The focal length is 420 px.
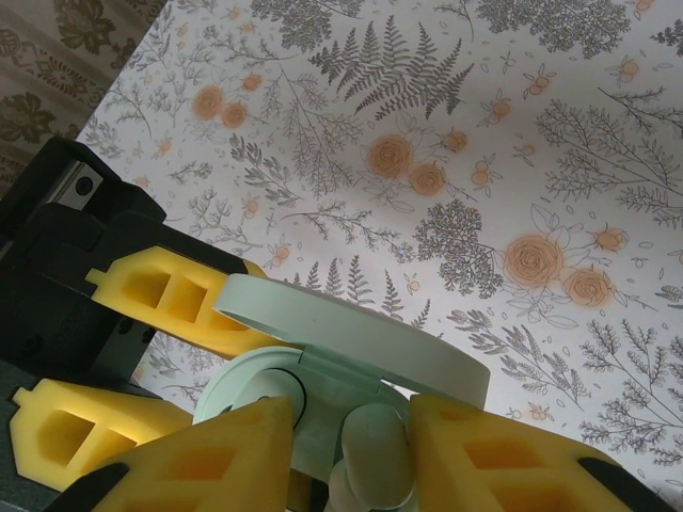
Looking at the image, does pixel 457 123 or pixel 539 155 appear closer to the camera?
pixel 539 155

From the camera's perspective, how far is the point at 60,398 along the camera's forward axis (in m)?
0.10

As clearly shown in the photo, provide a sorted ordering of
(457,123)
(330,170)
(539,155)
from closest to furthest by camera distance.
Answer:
(539,155) < (457,123) < (330,170)

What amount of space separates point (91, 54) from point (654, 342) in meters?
0.68

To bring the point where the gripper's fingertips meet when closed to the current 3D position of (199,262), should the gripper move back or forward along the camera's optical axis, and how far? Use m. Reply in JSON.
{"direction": "forward", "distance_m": 0.019}

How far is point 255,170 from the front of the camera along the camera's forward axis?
0.41 meters

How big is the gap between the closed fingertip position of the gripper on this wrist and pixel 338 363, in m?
0.01

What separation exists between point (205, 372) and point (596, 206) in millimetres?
360

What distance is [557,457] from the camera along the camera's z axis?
63 mm

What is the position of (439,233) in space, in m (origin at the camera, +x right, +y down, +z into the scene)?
(0.078, -0.019, 0.342)

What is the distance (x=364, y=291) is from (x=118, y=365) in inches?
9.20

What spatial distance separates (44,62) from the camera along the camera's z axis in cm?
50.1

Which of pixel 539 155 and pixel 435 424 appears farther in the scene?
pixel 539 155

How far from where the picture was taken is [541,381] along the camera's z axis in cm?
30.0

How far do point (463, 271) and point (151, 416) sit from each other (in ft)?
0.88

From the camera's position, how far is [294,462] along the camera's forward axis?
93mm

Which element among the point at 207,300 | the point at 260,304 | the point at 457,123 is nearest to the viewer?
the point at 260,304

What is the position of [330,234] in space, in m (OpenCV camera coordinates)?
(-0.013, -0.019, 0.374)

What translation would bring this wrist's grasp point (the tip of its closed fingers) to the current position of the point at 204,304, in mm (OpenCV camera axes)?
(-39, -23, 18)

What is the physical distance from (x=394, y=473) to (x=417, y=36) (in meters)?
0.39

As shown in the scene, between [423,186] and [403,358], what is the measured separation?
0.949 ft

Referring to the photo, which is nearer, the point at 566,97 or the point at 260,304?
the point at 260,304

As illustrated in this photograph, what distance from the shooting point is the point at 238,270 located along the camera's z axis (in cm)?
11.4

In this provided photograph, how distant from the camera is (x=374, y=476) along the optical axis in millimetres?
83

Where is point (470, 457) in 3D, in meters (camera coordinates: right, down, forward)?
(0.021, 0.034, 0.070)

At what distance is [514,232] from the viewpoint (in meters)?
0.32

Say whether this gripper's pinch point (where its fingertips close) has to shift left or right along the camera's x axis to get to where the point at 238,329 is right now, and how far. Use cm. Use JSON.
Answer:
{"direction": "left", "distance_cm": 2.9}
